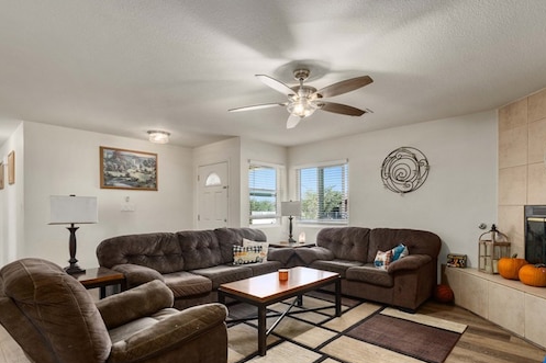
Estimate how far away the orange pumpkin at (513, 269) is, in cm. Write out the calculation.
Edge pixels: (497, 262), (527, 262)
Actual size ≈ 32.3 cm
Apparent size = 527 - 497 = 30 px
Focal length ≈ 300 px
Distance = focal length × actual size / apparent size = 300 × 32.3 / 30 = 323.0 cm
